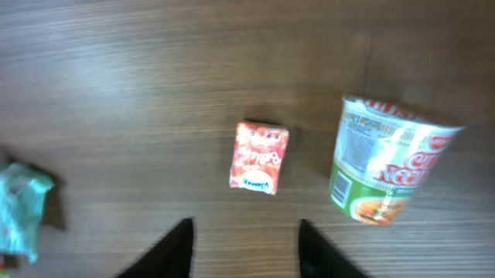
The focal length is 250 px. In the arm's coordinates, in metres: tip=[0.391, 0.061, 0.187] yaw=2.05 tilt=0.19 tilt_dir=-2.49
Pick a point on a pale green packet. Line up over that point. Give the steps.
Pale green packet: at (26, 184)
Going straight down, the gripper lands at: (251, 133)
Offset right in the image ~ -0.267 m
Offset up in the image ~ -0.070 m
Image right, in the arm's axes = (cos(yaw), sin(yaw)) = (cos(2.05), sin(2.05)) = (-0.461, 0.887)
Image up, in the arm's axes = (-sin(yaw), cos(yaw)) = (-0.887, -0.461)
Move = offset right * image right + offset up * image up = -0.267 * (-0.461, 0.887) + (-0.070) * (-0.887, -0.461) = (0.185, -0.205) m
Goal = tip + move = (0.391, 0.061) + (0.185, -0.205) = (0.576, -0.144) m
Distance to move = sqrt(0.185**2 + (-0.205)**2) = 0.276 m
Lined up already (within 0.02 m)? 0.276 >= 0.02, so no
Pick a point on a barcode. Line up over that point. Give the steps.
Barcode: at (341, 191)
Going straight down, the gripper lands at: (251, 133)
Offset right in the image ~ 0.088 m
Offset up in the image ~ -0.051 m
Image right, in the arm's axes = (cos(yaw), sin(yaw)) = (cos(2.05), sin(2.05)) = (-0.461, 0.887)
Image up, in the arm's axes = (-sin(yaw), cos(yaw)) = (-0.887, -0.461)
Move = offset right * image right + offset up * image up = 0.088 * (-0.461, 0.887) + (-0.051) * (-0.887, -0.461) = (0.005, 0.102) m
Goal = tip + move = (0.391, 0.061) + (0.005, 0.102) = (0.396, 0.163) m
Distance to move = sqrt(0.005**2 + 0.102**2) = 0.102 m
Lined up already (within 0.02 m)? 0.102 >= 0.02, so no
